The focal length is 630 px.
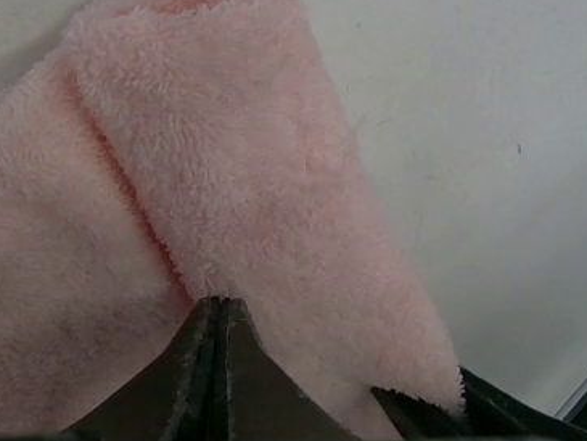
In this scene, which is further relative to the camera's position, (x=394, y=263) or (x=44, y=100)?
(x=394, y=263)

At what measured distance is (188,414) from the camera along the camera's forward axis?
3.21 inches

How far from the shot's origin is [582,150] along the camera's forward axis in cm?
32.3

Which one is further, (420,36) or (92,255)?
(420,36)

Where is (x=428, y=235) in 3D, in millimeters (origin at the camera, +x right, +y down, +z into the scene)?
(54, 6, 258)

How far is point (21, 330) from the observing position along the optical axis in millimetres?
146

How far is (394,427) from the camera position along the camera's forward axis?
19.0 centimetres

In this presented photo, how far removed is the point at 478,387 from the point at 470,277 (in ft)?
0.347

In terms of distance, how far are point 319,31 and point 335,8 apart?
1.0 cm

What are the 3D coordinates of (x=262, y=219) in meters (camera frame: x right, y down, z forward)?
(-0.008, 0.000, 0.152)

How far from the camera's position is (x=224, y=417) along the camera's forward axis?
0.266 ft

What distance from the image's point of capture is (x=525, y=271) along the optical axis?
310 millimetres

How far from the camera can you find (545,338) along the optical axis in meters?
0.335

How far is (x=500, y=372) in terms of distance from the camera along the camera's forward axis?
31.4 centimetres

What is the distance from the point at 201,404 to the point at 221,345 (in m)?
0.025

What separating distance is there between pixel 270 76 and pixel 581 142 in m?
0.229

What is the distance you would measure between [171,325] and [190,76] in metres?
0.067

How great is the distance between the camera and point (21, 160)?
0.136 m

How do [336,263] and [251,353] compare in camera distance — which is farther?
[336,263]

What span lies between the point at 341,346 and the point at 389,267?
0.026 meters

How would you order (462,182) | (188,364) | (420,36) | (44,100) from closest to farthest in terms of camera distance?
1. (188,364)
2. (44,100)
3. (420,36)
4. (462,182)

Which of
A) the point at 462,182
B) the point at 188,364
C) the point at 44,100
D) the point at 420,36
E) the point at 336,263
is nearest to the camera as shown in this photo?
the point at 188,364

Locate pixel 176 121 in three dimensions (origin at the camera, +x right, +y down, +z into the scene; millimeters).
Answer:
(-27, -23, 141)
